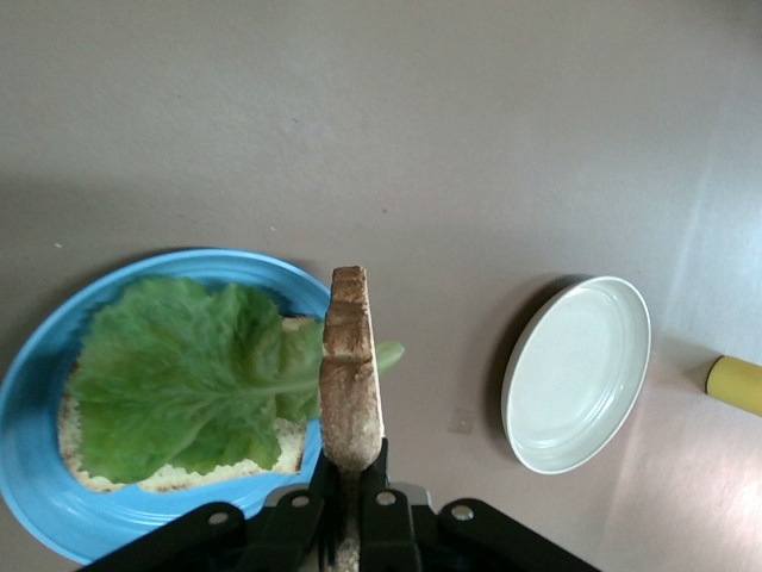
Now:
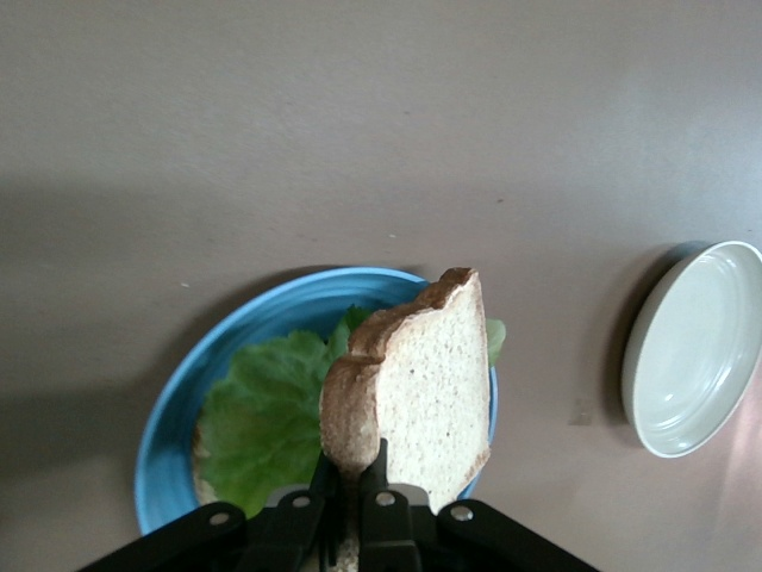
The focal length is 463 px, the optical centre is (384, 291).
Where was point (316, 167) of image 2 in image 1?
[201, 156]
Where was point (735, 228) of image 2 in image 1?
[624, 268]
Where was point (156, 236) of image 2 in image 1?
[33, 197]
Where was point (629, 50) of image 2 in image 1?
[520, 94]
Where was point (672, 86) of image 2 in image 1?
[562, 131]
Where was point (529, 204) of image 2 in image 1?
[414, 218]
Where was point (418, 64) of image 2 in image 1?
[309, 79]
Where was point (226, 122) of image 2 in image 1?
[115, 104]
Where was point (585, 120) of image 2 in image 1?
[474, 150]
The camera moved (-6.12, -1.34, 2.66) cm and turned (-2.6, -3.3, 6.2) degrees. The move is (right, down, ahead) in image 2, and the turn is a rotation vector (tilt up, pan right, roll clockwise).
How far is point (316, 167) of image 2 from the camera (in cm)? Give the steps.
In image 1: (201, 156)
Lens distortion: small
Corrected for the turn = (201, 156) rotated by (2.6, 3.3, -6.2) degrees = (215, 155)
Disparity in x = 215 - 316 = -101 px
Pixels from centre = 215 - 384 = -169 px
Depth = (focal length · move right - pixels from centre · move ahead) / disparity = (463 · (-6.12) - (-169) · 2.66) / (-101) = (-2833.56 - (-449.54)) / (-101) = -2384.02 / (-101) = 23.6 cm
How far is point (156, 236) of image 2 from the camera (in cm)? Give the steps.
In image 1: (33, 197)
Lens distortion: small
Corrected for the turn = (33, 197) rotated by (2.6, 3.3, -6.2) degrees = (62, 215)
Disparity in x = 62 - 156 = -94 px
Pixels from centre = 62 - 384 = -322 px
Depth = (focal length · move right - pixels from centre · move ahead) / disparity = (463 · (-6.12) - (-322) · 2.66) / (-94) = (-2833.56 - (-856.52)) / (-94) = -1977.04 / (-94) = 21.0 cm
